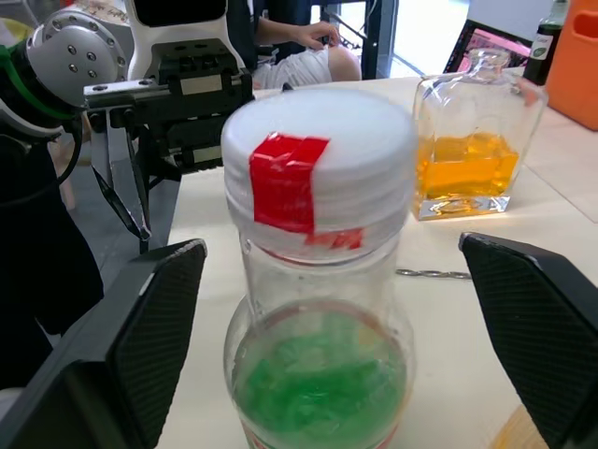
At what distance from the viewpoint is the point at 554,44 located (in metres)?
0.562

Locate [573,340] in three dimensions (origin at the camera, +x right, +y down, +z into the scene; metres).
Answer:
(0.048, 0.021, 0.063)

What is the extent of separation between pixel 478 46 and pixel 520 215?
0.795m

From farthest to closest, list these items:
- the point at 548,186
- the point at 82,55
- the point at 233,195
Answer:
1. the point at 548,186
2. the point at 82,55
3. the point at 233,195

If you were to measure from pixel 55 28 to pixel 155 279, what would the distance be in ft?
0.756

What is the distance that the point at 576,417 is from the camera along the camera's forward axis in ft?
0.208

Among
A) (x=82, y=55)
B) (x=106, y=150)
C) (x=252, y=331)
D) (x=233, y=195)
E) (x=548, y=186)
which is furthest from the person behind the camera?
(x=548, y=186)

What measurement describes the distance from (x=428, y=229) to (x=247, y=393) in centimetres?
26.1

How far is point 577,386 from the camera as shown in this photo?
0.063 metres

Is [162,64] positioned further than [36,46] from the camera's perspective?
No

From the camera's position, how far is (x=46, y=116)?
260 millimetres

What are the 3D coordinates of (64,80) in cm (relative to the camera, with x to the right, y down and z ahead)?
(-15.2, -8.9, 23.5)

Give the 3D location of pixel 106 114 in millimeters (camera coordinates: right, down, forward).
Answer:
(-80, -43, 151)

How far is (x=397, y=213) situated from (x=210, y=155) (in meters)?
0.126

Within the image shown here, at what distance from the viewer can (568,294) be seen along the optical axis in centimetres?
6.5

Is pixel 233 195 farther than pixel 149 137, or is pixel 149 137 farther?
pixel 149 137

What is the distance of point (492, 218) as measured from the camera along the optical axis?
0.343 metres

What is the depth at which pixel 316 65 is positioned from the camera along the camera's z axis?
1.152 meters

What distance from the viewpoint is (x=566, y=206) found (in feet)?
1.160

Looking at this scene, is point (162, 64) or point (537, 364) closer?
point (537, 364)

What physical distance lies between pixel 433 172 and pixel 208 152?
207mm

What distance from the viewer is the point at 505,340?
82 mm

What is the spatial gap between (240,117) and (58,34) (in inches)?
8.39
